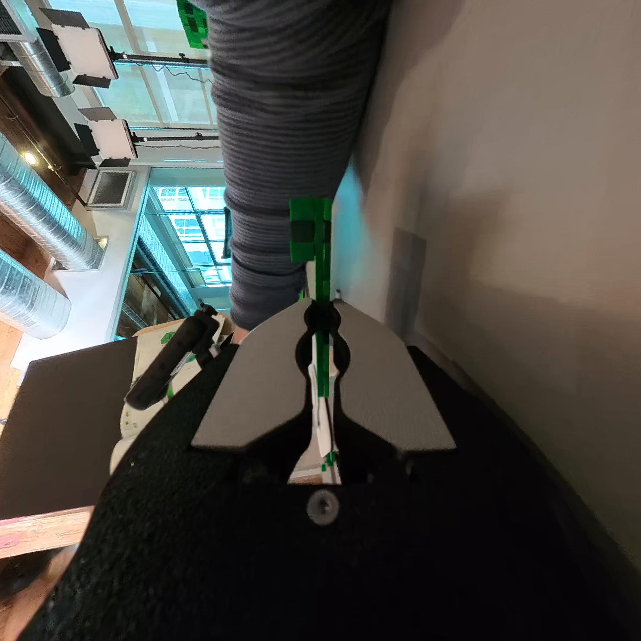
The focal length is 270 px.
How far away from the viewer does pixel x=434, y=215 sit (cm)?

10.2 cm

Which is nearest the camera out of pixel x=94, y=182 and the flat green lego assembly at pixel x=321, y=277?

the flat green lego assembly at pixel x=321, y=277

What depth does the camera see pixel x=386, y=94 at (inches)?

5.3 in

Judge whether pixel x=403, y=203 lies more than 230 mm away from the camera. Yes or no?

no

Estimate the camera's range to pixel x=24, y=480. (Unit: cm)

44.4 cm

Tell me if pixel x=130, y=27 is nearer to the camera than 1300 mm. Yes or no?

no

